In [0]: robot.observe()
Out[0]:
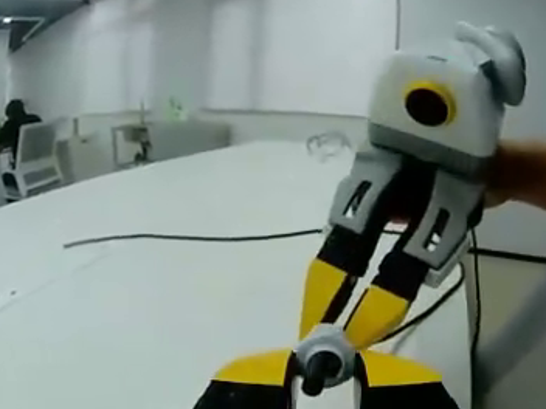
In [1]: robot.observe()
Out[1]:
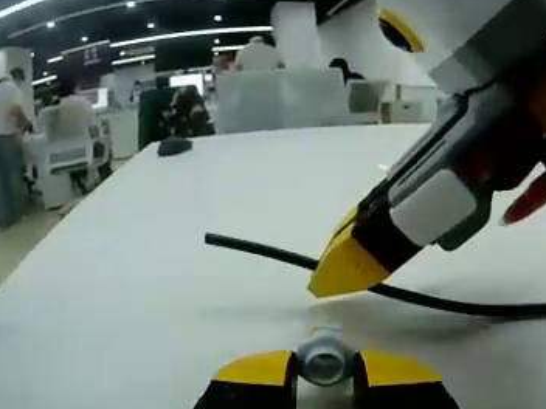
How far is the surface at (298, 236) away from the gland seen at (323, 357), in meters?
0.18 m
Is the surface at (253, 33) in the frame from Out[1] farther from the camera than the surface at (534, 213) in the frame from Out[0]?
yes
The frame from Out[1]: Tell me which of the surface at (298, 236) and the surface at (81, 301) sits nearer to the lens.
the surface at (81, 301)
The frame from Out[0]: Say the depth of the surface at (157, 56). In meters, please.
3.24 m
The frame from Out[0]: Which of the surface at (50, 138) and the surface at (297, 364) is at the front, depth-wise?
the surface at (297, 364)
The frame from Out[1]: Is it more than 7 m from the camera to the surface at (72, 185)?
no
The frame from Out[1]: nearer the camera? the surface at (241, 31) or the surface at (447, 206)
the surface at (447, 206)
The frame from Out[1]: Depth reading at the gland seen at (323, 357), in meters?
0.11 m
